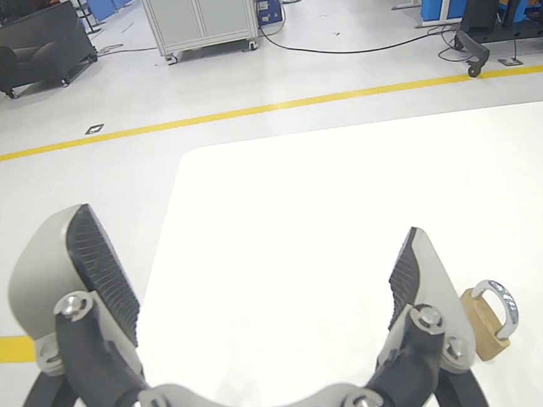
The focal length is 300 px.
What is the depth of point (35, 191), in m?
1.760
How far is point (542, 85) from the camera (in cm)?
157.1
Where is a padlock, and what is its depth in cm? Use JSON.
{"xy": [487, 323], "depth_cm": 20.5}
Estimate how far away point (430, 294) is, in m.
0.093
